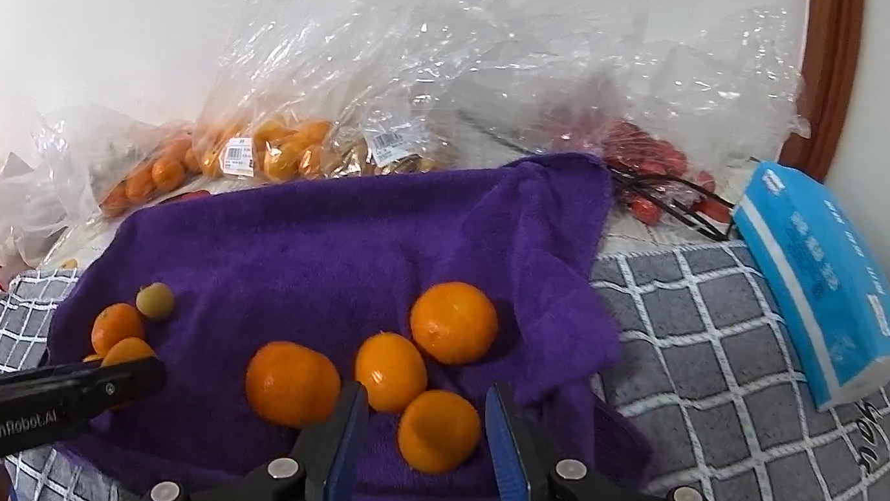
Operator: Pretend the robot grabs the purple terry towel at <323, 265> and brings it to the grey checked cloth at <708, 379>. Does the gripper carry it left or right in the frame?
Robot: right
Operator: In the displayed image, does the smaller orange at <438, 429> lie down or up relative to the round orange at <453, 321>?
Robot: down
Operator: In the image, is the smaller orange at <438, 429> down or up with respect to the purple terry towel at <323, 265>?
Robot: down
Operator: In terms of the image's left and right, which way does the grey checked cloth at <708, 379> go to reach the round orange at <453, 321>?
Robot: left
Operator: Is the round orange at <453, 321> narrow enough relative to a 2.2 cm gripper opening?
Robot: nope
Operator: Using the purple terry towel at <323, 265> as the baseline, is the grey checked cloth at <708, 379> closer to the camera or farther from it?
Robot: closer
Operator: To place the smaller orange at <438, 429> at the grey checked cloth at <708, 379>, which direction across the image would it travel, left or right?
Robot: right
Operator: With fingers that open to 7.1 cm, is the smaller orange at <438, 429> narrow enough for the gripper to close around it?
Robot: yep
